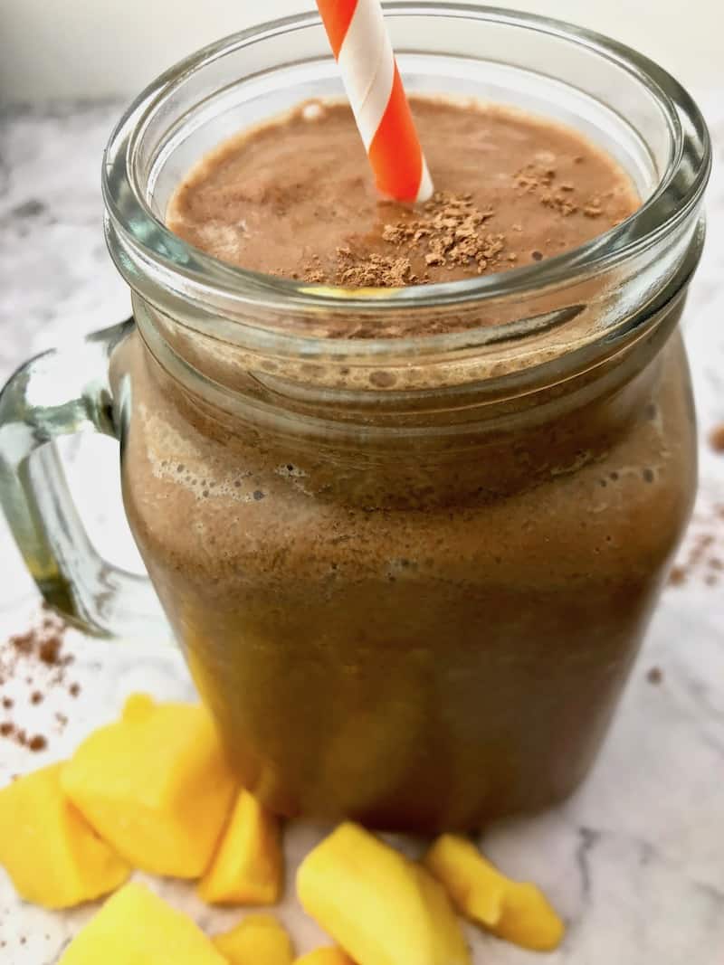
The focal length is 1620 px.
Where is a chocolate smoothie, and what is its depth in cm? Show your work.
Location: (411, 506)
Endpoints: (417, 100), (417, 824)
Apparent span = 824 − 100 = 724 px
Actual span ≈ 10.7 cm
Depth = focal length × actual span ÷ apparent span = 1620 × 10.7 ÷ 724 = 23.9 cm
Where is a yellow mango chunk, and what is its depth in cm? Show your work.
Location: (156, 786)
Endpoints: (127, 704), (198, 876)
Apparent span = √((198 − 127)² + (876 − 704)²) = 186 px
Actual span ≈ 3.3 cm
Depth = focal length × actual span ÷ apparent span = 1620 × 3.3 ÷ 186 = 28.7 cm
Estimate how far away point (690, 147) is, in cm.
23.0
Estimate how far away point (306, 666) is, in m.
0.249
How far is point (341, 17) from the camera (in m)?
0.225
